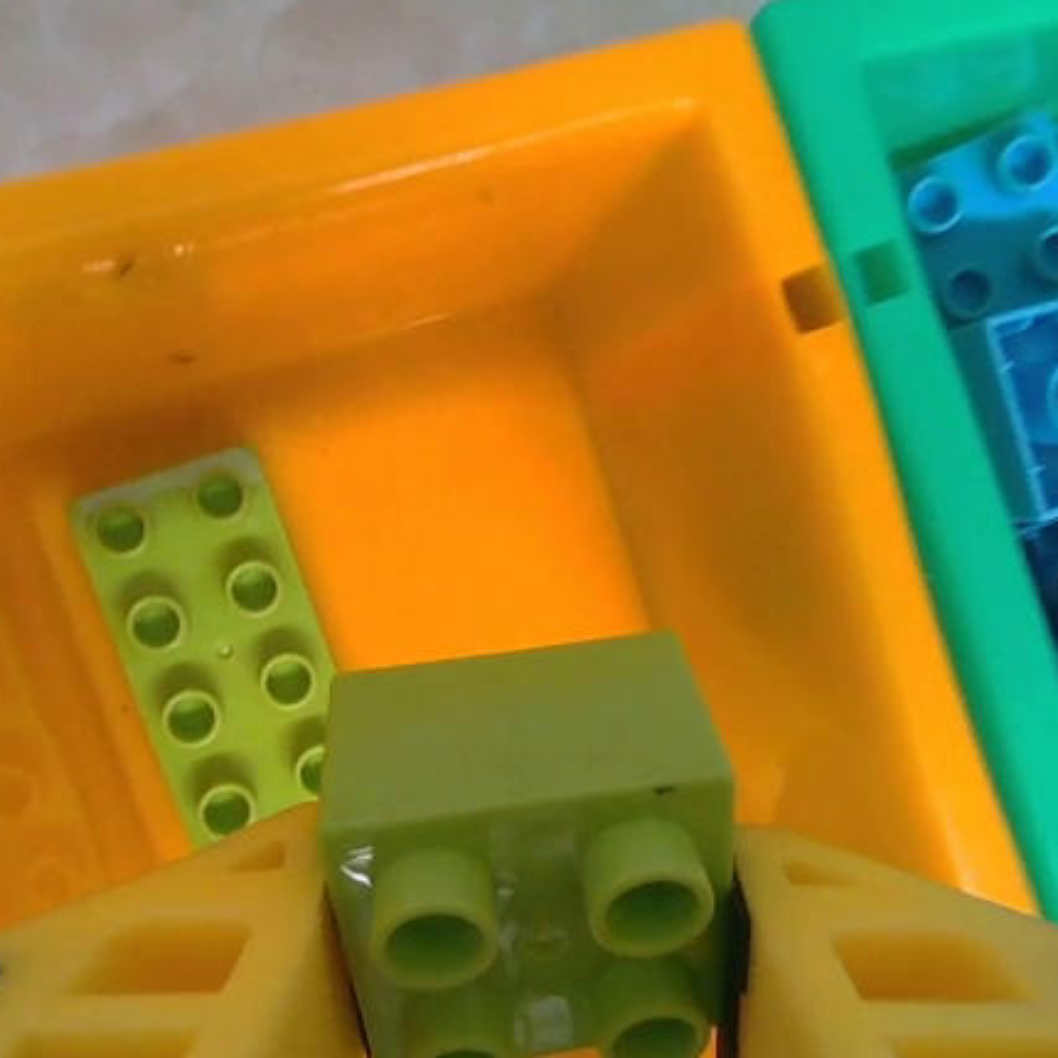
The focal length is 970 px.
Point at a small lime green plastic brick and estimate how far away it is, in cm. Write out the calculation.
Pixel: (517, 766)
Endpoints: (331, 898), (733, 845)
Size in pixels = sqrt((733 - 331)**2 + (898 - 845)**2) = 405 px
Actual size ~ 3.1 cm
Distance from the camera = focal length * actual size / size in pixels = 970 * 3.1 / 405 = 7.4 cm
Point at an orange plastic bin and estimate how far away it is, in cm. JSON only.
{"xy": [505, 175], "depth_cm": 11.2}
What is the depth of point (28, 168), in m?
0.17
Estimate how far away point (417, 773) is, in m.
0.07
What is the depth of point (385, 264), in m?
0.13
